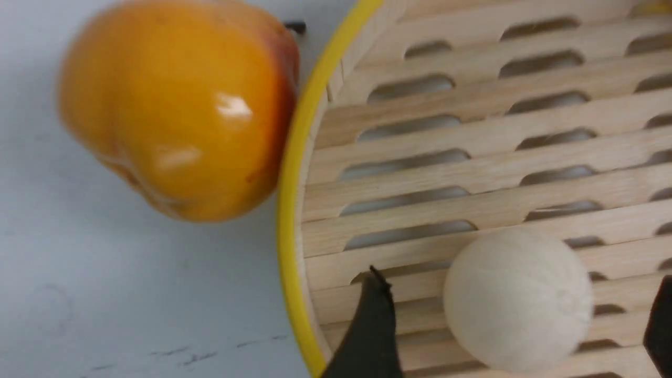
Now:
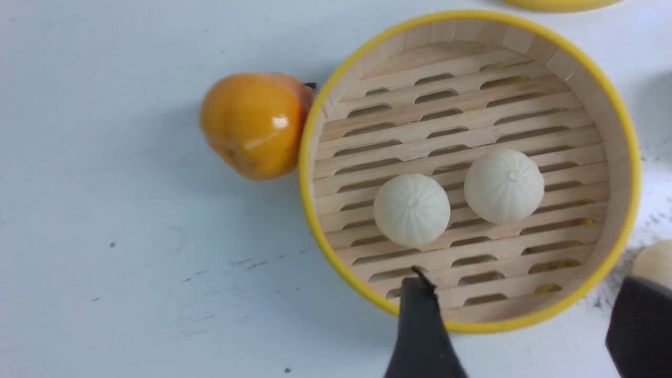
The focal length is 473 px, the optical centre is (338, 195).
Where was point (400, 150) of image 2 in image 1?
[468, 173]
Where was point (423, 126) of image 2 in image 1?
[513, 125]
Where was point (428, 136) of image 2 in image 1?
[521, 146]
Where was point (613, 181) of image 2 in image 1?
out of view
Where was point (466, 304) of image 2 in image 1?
out of view
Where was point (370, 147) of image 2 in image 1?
[409, 160]
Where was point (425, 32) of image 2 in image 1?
out of view
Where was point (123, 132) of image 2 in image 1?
out of view
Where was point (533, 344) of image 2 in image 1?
out of view
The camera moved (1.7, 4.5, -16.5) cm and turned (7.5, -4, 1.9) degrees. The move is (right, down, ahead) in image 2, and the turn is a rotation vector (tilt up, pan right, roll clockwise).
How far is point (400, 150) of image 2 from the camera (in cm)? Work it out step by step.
In image 1: (468, 173)
Lens distortion: small
Corrected for the turn = (468, 173) rotated by (-7.5, 4, -1.9) degrees = (505, 230)
Shift in x = 505 - 400 = 105 px
Pixels from centre = 505 - 338 = 167 px
Depth = (focal length * move right - pixels from centre * move ahead) / shift = (473 * 1.7 - 167 * (-16.5)) / 105 = (804.1 - (-2755.5)) / 105 = 3559.6 / 105 = 33.9 cm
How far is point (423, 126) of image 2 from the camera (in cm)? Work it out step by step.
In image 1: (513, 125)
Lens distortion: small
Corrected for the turn = (513, 125) rotated by (-7.5, 4, -1.9) degrees = (548, 180)
Shift in x = 548 - 423 = 125 px
Pixels from centre = 548 - 338 = 210 px
Depth = (focal length * move right - pixels from centre * move ahead) / shift = (473 * 1.7 - 210 * (-16.5)) / 125 = (804.1 - (-3465)) / 125 = 4269.1 / 125 = 34.2 cm
